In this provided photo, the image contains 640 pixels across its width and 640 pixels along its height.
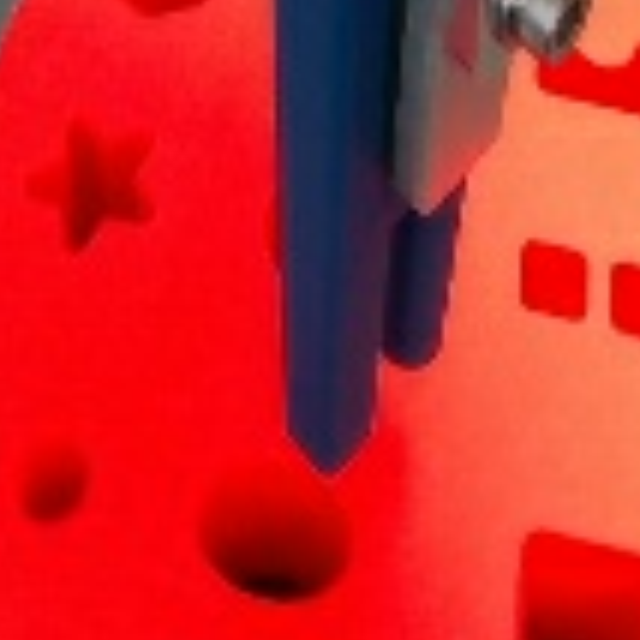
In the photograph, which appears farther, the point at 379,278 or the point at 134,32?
the point at 134,32

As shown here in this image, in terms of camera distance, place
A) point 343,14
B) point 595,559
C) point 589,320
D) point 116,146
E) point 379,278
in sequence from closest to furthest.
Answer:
point 343,14, point 379,278, point 595,559, point 589,320, point 116,146

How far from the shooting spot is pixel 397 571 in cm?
21.5

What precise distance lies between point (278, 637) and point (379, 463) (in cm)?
4.1

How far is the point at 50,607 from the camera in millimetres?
208

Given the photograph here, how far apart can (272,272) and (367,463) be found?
0.161 ft

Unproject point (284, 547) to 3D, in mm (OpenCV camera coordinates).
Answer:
(-9, 44, 246)

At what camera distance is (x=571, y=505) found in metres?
0.224

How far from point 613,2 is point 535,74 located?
33 mm

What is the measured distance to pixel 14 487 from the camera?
22.1cm

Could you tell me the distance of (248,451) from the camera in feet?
0.744

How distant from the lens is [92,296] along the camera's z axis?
0.244 meters

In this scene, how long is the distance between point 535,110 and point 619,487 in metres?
0.096

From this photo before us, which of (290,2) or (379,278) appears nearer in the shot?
(290,2)

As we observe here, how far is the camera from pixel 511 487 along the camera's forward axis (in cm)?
22.6

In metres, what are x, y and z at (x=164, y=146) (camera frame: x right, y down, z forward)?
(-0.044, -0.037, 0.268)

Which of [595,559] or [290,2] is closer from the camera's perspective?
[290,2]

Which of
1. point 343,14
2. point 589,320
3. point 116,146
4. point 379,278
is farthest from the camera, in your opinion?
point 116,146

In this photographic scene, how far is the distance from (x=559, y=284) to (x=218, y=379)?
101 mm

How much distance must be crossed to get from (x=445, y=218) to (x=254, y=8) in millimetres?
142

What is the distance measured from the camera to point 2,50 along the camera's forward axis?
282mm

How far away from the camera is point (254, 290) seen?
0.248 metres

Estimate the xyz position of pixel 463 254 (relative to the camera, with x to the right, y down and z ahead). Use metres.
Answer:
(0.039, -0.014, 0.256)
